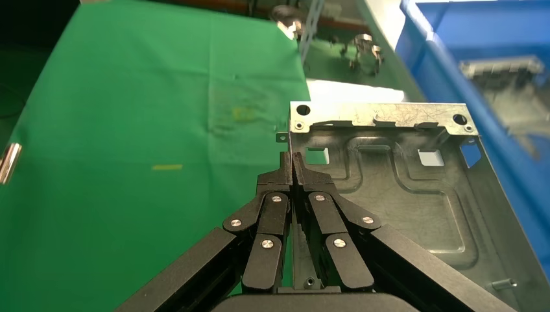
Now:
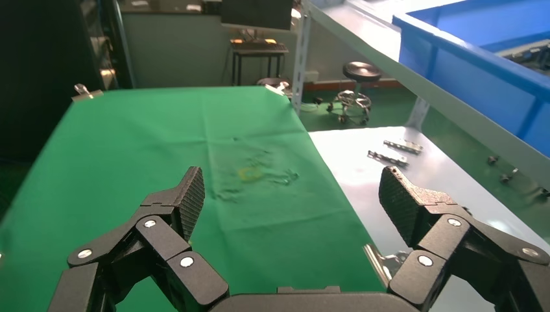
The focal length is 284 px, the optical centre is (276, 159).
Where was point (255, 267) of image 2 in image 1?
[232, 197]
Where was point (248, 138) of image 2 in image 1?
[249, 78]
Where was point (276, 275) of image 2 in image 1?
[248, 207]
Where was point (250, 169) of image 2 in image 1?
[244, 111]
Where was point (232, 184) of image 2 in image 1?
[225, 121]
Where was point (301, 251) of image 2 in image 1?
hidden
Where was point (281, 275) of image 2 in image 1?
[252, 208]
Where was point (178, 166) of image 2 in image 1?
[179, 95]
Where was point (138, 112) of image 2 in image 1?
[146, 29]
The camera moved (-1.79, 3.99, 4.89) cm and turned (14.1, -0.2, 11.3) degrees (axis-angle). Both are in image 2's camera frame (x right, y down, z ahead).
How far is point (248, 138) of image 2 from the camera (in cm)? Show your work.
Match in image 1: (249, 78)
Lens distortion: small
Without the rotation = (249, 78) rotated by (-14.1, 0.2, -11.3) degrees = (243, 156)
Disparity in y = 156 - 138 = 18 px
Pixels from centre = 156 - 159 = -3 px
Depth = (focal length · move down - pixels from centre · move ahead) / disparity = (284 · 3.99 - (-3) · 4.89) / 18 = (1133.16 - (-14.67)) / 18 = 1147.83 / 18 = 63.8 cm
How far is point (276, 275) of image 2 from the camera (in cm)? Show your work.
Match in image 1: (248, 207)
Lens distortion: small
Without the rotation = (248, 207) rotated by (-14.1, 0.2, -11.3) degrees = (265, 288)
Disparity in y = 288 - 275 = 13 px
Pixels from centre = 288 - 159 = 129 px
Depth = (focal length · move down - pixels from centre · move ahead) / disparity = (284 · 3.99 - 129 · 4.89) / 13 = (1133.16 - 630.81) / 13 = 502.35 / 13 = 38.6 cm
